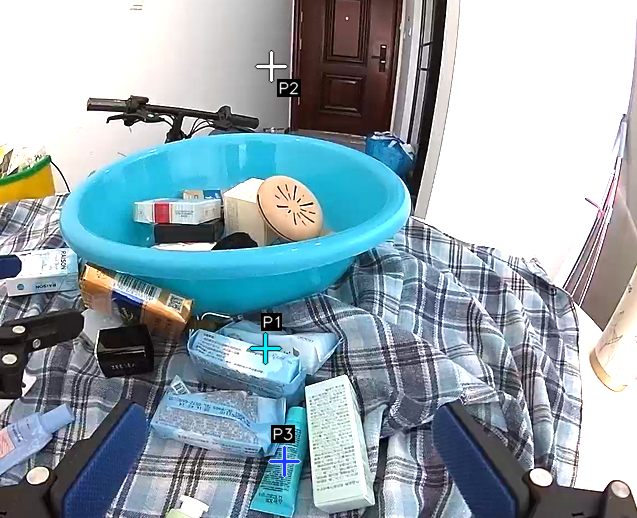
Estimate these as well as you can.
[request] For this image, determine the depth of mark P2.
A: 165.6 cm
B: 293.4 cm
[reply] B: 293.4 cm
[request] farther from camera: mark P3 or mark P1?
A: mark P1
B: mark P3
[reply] A: mark P1
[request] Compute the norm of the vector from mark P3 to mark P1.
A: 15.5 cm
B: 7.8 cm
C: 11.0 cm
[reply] B: 7.8 cm
